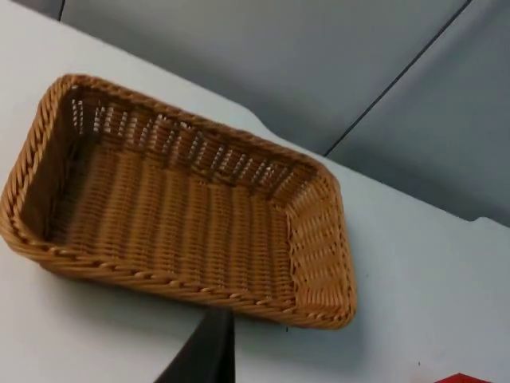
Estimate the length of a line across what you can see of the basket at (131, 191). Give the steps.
Real size ≈ 30.4 cm
Opposite edges: (20, 154), (353, 276)
Size in pixels = √((353 − 20)² + (276 − 154)²) = 355 px
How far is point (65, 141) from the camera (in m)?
0.447
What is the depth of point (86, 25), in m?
0.632
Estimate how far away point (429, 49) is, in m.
0.606
